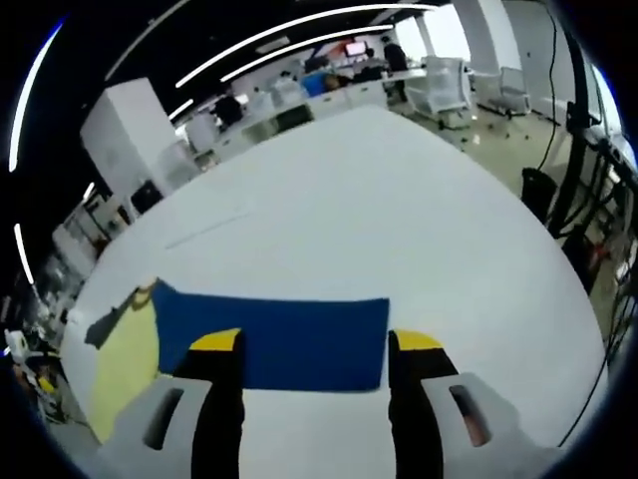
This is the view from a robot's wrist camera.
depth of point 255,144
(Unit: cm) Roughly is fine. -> 232 centimetres.
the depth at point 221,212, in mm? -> 476 millimetres.
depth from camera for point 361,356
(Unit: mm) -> 154 millimetres.
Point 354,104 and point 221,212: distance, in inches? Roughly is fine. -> 77 inches.
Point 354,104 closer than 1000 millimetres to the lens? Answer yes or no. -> No.
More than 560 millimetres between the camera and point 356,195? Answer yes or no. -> No.
